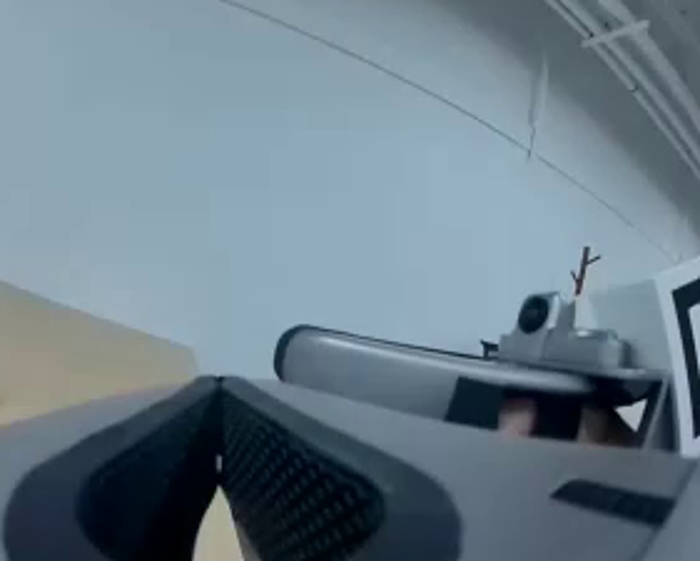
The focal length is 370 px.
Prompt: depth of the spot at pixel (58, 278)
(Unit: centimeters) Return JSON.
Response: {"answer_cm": 104.5}

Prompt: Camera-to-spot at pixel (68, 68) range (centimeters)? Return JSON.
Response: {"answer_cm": 89.9}

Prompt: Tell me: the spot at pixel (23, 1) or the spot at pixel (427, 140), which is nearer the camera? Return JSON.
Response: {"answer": "spot at pixel (23, 1)"}

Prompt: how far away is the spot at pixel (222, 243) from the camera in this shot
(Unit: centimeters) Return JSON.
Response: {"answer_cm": 127.9}

